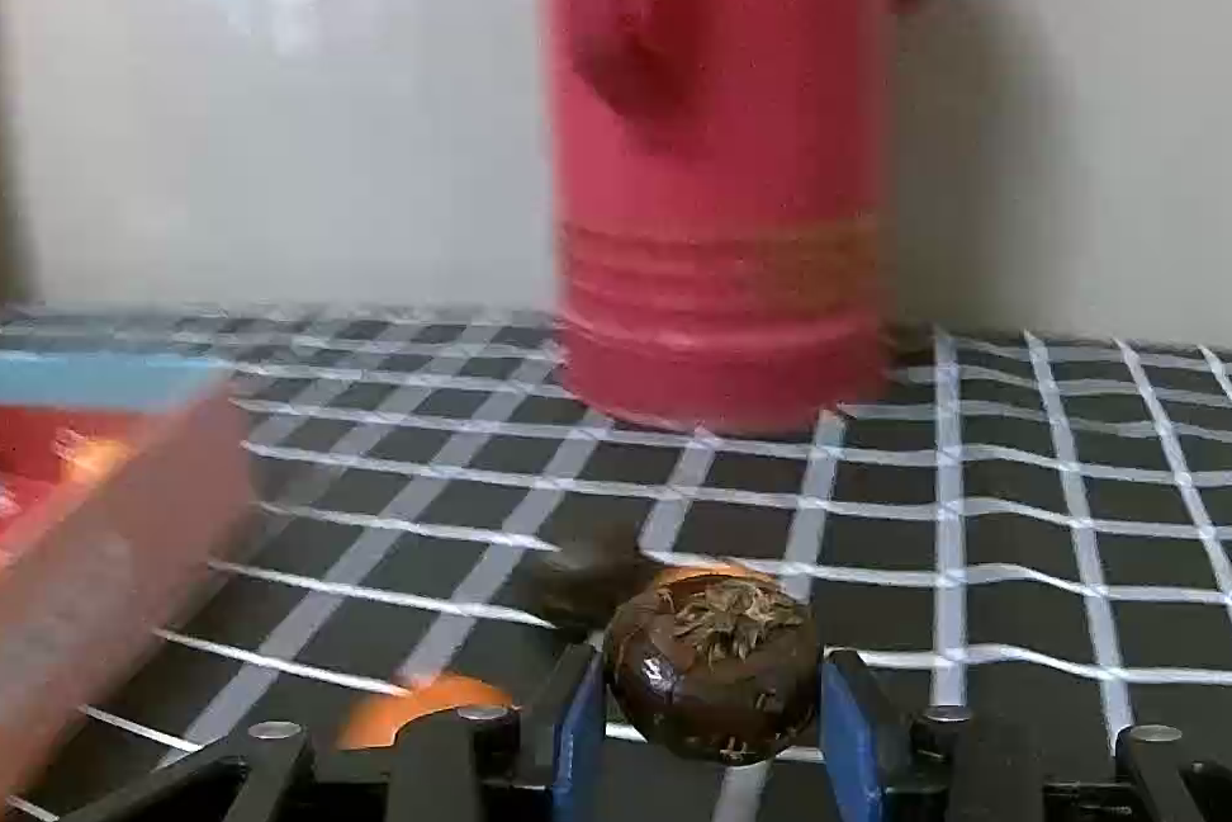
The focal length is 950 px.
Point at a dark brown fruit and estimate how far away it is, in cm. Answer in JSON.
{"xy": [711, 657], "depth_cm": 12.3}
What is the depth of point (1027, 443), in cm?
34.9
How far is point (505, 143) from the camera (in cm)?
49.7
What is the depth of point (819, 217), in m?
0.35
